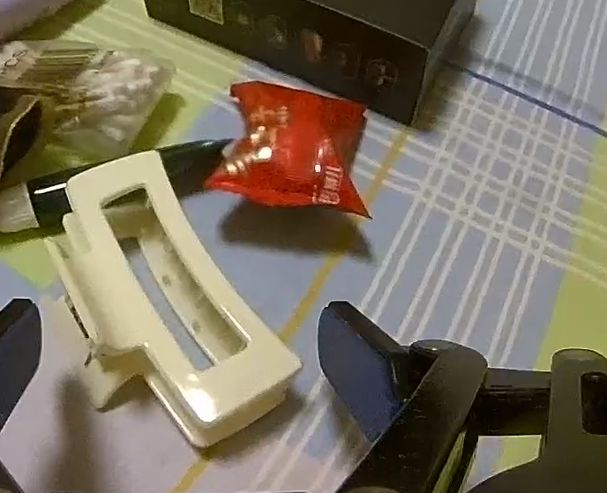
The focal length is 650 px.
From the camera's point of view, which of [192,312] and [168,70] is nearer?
[192,312]

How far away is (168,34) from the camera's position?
0.875 feet

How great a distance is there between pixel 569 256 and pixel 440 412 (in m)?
0.165

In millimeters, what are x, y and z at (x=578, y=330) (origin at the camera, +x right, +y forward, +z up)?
(95, 212, -30)

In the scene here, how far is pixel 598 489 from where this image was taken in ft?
0.211

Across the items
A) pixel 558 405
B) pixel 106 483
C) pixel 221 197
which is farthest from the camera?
pixel 221 197

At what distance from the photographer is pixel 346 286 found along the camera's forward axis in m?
0.213

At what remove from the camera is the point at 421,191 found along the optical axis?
236 mm

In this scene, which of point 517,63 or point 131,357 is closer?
point 131,357

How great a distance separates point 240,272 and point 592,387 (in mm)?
137

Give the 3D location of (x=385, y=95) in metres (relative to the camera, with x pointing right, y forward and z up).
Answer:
(0.032, 0.245, 0.056)

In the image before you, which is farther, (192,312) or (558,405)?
(192,312)

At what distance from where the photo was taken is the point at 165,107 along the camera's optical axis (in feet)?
0.803

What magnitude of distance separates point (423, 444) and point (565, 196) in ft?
0.629

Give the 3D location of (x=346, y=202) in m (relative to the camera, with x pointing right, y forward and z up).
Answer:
(0.013, 0.206, 0.013)

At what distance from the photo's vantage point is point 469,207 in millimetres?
235

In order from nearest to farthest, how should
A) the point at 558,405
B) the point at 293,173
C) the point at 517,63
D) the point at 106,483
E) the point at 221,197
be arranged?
the point at 558,405
the point at 106,483
the point at 293,173
the point at 221,197
the point at 517,63

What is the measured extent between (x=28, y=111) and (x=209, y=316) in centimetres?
8.2

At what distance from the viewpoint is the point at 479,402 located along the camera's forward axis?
0.297ft

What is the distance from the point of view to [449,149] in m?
0.248

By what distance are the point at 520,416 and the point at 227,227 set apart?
0.469 ft

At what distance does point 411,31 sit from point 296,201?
0.076m

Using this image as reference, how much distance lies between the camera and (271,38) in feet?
0.816
